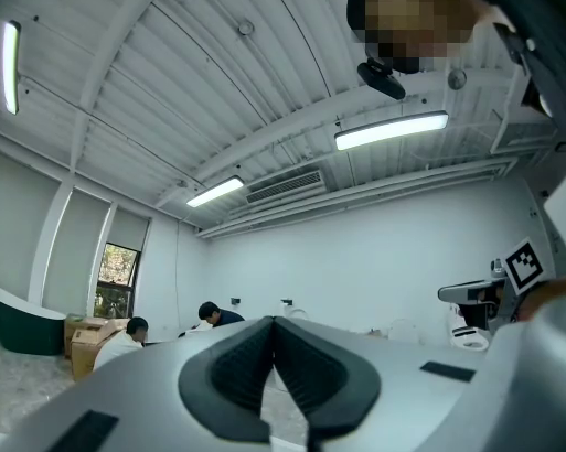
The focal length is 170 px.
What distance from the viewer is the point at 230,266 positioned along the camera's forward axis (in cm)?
342.6

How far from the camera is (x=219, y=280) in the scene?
3435 millimetres

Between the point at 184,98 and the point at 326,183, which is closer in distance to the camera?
the point at 184,98

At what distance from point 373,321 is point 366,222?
1.47m

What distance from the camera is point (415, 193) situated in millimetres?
2280

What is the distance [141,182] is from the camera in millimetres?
2343

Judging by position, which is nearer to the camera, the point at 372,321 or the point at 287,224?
the point at 372,321

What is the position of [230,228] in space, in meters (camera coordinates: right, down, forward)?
(-1.076, 0.052, 3.285)

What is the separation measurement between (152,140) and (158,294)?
278.5 centimetres

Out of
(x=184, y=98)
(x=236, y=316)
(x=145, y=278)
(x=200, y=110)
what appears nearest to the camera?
(x=184, y=98)

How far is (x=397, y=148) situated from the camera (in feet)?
6.29

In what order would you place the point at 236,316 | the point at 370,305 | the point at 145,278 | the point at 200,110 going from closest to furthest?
1. the point at 200,110
2. the point at 236,316
3. the point at 370,305
4. the point at 145,278

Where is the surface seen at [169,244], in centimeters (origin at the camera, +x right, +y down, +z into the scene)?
(-244.9, 37.8, 313.0)

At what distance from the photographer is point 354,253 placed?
243.0cm

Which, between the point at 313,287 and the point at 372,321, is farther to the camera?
the point at 313,287

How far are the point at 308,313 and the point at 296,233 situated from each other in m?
1.38

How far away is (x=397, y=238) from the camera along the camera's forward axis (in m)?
2.22

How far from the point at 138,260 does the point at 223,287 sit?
1862mm

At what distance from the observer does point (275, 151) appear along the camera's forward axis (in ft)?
6.66

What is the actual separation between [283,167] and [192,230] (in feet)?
9.08

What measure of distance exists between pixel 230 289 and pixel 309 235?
1.98 metres

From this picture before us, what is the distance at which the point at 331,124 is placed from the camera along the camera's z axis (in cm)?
165.8

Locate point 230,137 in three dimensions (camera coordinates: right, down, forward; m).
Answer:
(-0.607, -1.056, 1.787)
